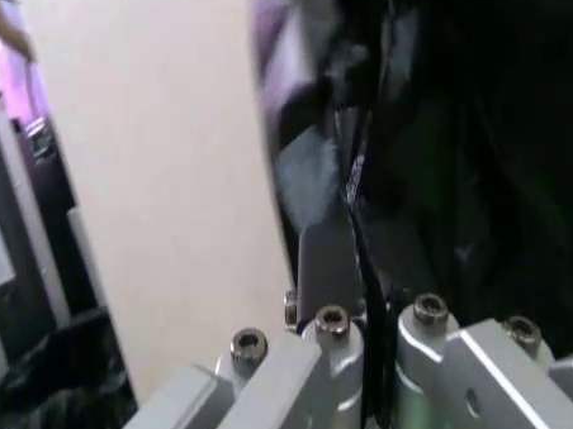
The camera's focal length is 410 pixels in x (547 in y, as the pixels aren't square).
From the viewpoint of this photo, the surface at [162, 77] is 47 centimeters away.
Compared with the surface at [242, 43], the surface at [90, 29] is farther from the lens by 14 centimeters.
The straight-line distance between the surface at [129, 143] and the surface at [162, 77] is 10 centimeters.
The surface at [166, 99] lies at roughly 47 centimeters from the camera.
